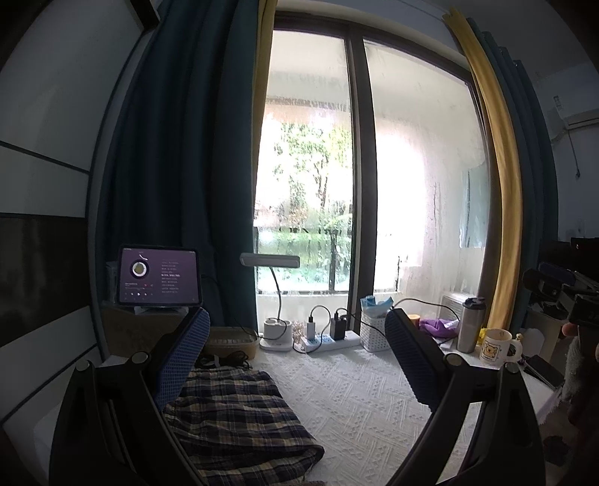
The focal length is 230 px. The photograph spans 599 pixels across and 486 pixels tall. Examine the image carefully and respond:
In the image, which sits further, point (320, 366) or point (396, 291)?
point (396, 291)

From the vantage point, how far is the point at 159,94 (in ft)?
1.703

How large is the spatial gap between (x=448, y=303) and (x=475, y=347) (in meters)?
0.343

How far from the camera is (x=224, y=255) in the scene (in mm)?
632

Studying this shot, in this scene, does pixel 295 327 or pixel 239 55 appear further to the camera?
pixel 295 327

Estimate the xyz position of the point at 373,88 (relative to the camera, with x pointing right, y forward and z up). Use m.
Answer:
(0.320, 0.747, 0.663)

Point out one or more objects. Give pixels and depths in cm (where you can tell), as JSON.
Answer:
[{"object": "white textured cloth", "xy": [356, 396], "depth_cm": 42.4}, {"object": "steel tumbler", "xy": [470, 325], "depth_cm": 51.4}, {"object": "phone", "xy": [541, 370]}, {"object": "lit tablet", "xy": [157, 277], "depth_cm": 53.9}, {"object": "white basket", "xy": [374, 341], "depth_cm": 63.5}, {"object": "bear mug", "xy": [496, 346]}]

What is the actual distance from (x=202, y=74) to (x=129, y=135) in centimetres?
29.8

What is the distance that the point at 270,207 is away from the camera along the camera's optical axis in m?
0.757

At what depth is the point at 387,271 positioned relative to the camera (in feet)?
2.630

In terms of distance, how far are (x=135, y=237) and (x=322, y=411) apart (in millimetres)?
705

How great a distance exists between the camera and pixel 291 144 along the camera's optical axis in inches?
29.71

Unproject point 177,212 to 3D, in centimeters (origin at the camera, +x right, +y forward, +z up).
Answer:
(-35.2, 61.1, 10.4)

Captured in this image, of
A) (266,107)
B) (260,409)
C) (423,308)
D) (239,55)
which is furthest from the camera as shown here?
(423,308)

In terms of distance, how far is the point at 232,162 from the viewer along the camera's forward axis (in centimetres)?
56.7

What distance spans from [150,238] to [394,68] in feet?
4.001

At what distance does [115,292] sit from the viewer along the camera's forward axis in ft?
1.509

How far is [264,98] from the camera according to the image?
571 mm
